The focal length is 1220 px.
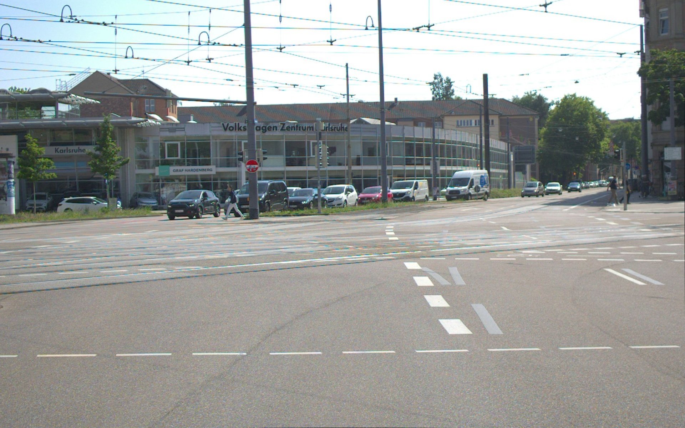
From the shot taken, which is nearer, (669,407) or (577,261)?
(669,407)

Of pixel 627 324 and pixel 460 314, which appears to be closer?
pixel 627 324

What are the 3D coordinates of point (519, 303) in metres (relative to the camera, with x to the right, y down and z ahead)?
(2.40, 1.25, 16.37)

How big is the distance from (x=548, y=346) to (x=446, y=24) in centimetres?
2040

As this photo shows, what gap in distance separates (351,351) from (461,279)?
331 inches

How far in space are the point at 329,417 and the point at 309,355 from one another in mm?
3198

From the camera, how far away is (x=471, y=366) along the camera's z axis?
1087cm

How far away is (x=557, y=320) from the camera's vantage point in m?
14.4

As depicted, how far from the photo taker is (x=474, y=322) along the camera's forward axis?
1427 cm

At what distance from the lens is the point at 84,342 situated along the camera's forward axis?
12.2m

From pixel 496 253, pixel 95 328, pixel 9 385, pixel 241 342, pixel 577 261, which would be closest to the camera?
pixel 9 385

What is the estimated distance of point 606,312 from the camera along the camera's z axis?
600 inches

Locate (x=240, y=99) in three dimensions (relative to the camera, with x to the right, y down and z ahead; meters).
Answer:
(-4.57, -5.02, 56.12)

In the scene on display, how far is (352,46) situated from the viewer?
3441cm

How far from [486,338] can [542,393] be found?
3.51 metres

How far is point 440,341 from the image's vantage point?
12.5 metres

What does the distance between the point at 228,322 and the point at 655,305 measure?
5754 mm

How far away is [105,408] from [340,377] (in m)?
2.22

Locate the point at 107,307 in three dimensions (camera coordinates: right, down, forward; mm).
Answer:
(-2994, 1251, 15732)

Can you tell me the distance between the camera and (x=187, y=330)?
13358 mm

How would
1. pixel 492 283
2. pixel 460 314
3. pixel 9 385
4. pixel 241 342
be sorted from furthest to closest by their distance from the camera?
1. pixel 492 283
2. pixel 460 314
3. pixel 241 342
4. pixel 9 385

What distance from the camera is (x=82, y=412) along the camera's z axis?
27.3ft

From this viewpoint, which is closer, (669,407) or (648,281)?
(669,407)
